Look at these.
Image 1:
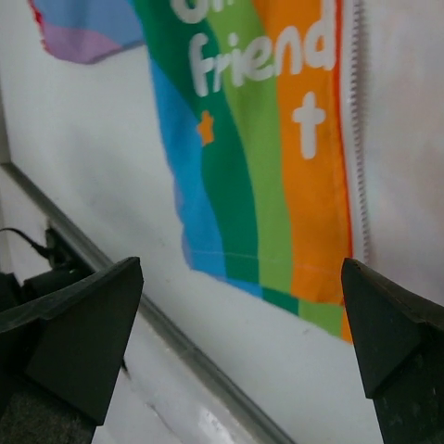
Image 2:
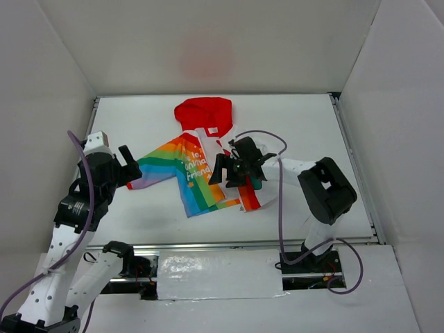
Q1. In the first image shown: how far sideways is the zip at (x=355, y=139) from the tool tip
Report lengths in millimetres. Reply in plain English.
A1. About 57 millimeters to the right, I think.

